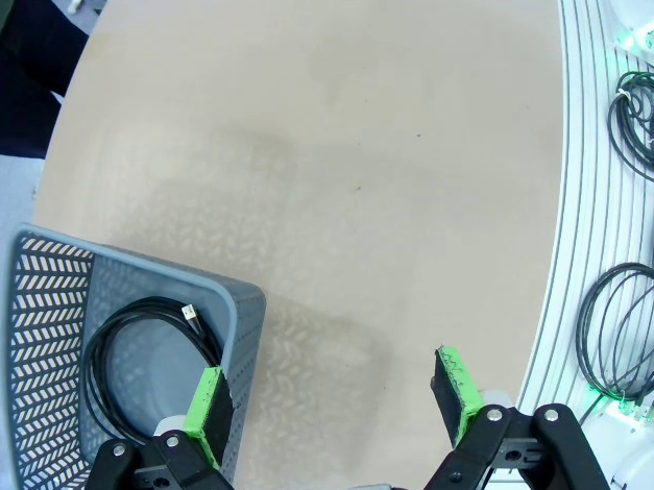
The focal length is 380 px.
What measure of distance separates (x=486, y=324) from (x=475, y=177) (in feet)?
0.472

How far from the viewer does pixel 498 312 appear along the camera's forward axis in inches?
13.36

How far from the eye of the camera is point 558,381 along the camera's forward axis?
47.2 cm

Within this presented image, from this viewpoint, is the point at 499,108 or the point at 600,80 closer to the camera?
the point at 499,108

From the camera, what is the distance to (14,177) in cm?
126.7

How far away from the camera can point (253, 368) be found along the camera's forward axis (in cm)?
34.7

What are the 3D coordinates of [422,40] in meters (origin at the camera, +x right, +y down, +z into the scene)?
(0.102, -0.219, 0.354)

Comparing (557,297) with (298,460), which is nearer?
(298,460)

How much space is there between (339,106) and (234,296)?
218 mm

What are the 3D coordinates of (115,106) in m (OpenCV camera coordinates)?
(-0.247, -0.162, 0.371)

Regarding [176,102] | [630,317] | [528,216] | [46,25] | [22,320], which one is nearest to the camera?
[22,320]

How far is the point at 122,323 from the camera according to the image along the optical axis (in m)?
0.348

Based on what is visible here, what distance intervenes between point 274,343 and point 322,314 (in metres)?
0.055

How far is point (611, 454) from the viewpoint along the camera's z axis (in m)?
0.378

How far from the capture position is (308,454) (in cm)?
34.4

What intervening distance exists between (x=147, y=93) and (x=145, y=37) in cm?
8.5

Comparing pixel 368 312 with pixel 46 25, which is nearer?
pixel 368 312

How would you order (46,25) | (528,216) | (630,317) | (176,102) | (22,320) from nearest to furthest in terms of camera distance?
(22,320) → (528,216) → (176,102) → (630,317) → (46,25)

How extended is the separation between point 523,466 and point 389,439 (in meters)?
0.281

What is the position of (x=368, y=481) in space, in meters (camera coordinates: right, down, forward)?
(0.043, 0.246, 0.338)

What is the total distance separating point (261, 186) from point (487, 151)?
8.93 inches

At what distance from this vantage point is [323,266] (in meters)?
0.351

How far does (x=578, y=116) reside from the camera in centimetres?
48.5
